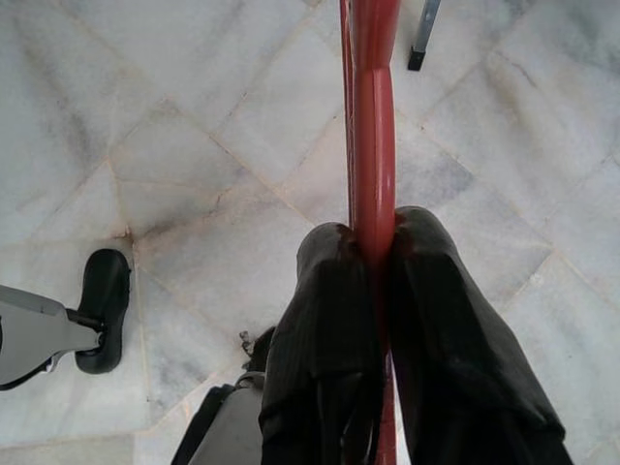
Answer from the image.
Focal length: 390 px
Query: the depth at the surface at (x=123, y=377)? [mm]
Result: 611 millimetres
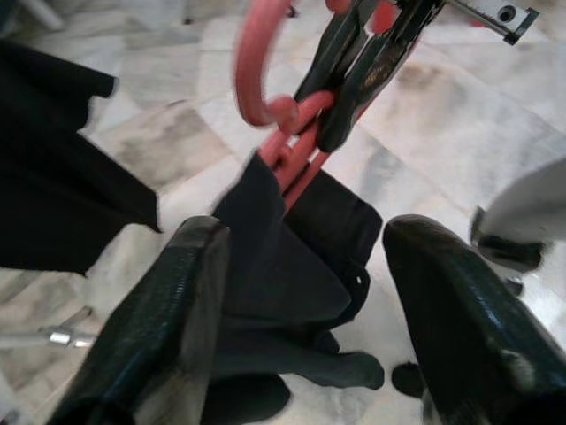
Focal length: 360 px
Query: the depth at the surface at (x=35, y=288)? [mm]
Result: 1093 millimetres
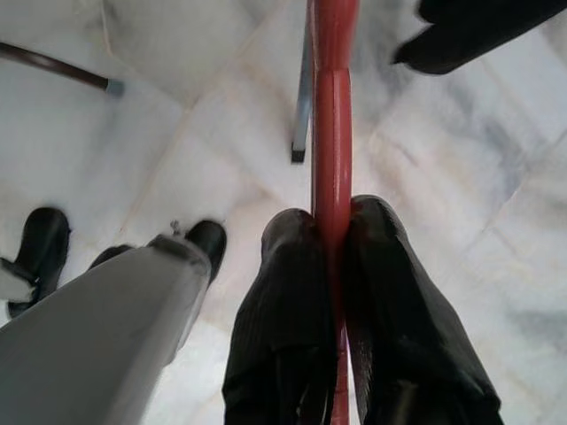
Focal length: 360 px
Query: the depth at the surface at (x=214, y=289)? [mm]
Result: 607 millimetres
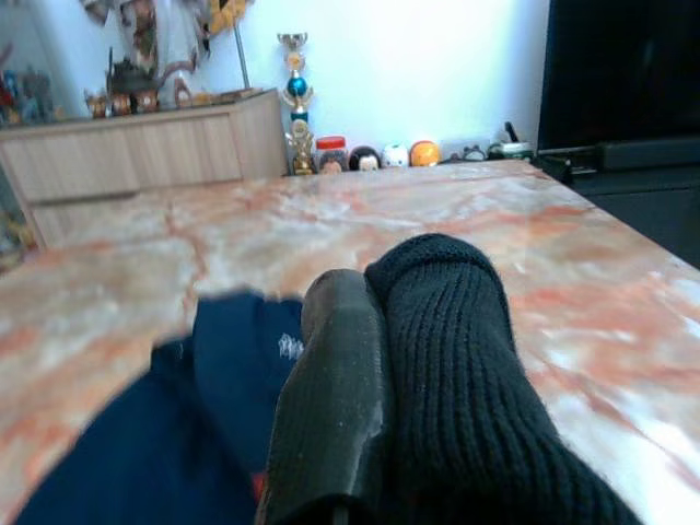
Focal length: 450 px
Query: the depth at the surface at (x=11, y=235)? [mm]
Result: 1123 millimetres
